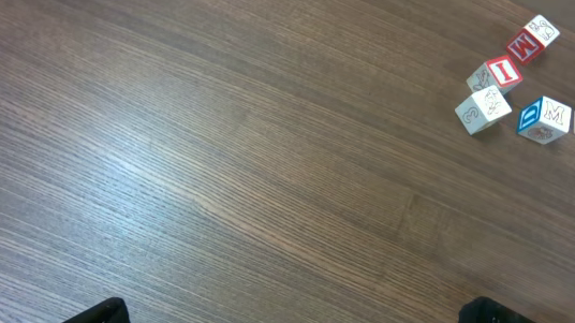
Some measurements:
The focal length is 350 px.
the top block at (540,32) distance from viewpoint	354 mm.
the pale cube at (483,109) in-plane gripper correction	Right: 167 mm, up: 1 mm.
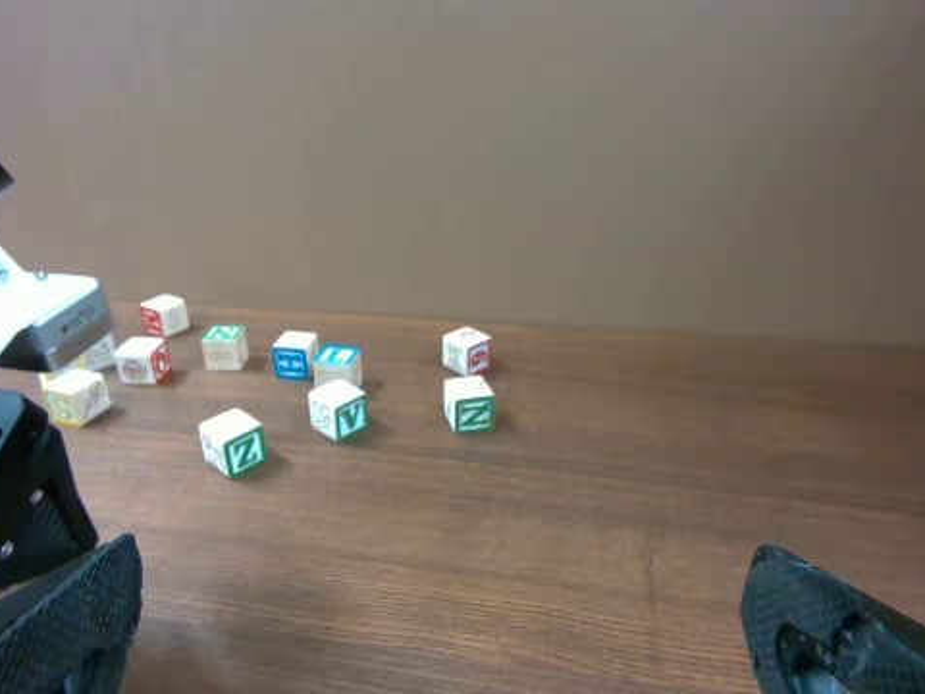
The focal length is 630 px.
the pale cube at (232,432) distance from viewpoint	405 mm.
